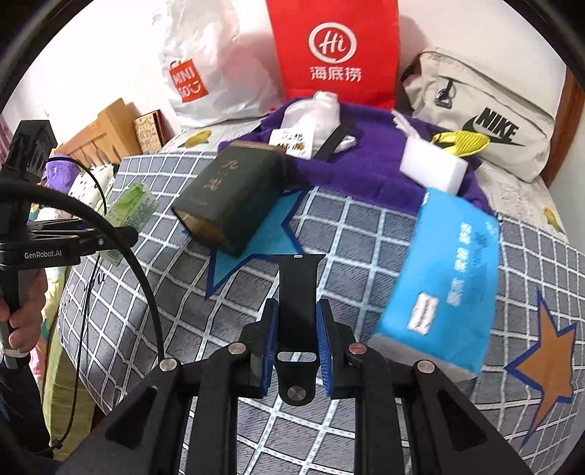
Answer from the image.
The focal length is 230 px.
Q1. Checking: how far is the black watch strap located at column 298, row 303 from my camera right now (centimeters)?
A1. I'd estimate 12.2 centimeters.

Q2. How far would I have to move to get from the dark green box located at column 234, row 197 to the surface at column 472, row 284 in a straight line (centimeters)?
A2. Around 21.4 centimeters.

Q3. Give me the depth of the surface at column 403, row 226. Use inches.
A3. Around 9.2 inches.

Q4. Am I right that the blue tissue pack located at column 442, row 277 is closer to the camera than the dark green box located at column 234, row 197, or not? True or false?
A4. True

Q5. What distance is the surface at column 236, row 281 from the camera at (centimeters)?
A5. It's about 21.7 centimeters away.

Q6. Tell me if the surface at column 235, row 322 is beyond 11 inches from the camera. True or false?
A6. False

